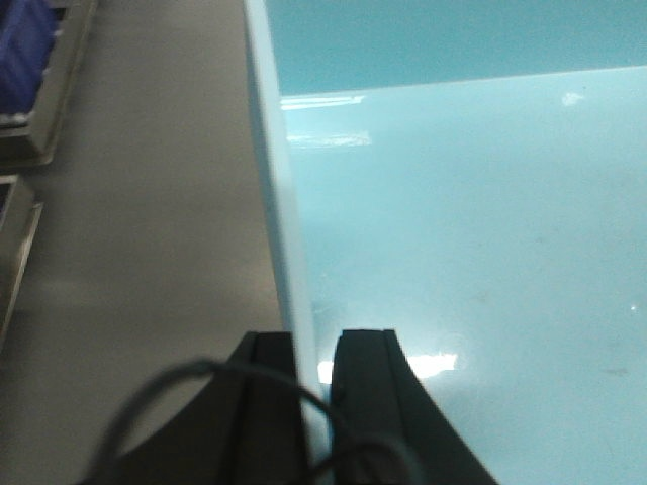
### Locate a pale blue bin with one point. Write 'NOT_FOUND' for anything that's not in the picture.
(465, 254)

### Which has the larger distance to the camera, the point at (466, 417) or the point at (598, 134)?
That would be the point at (598, 134).

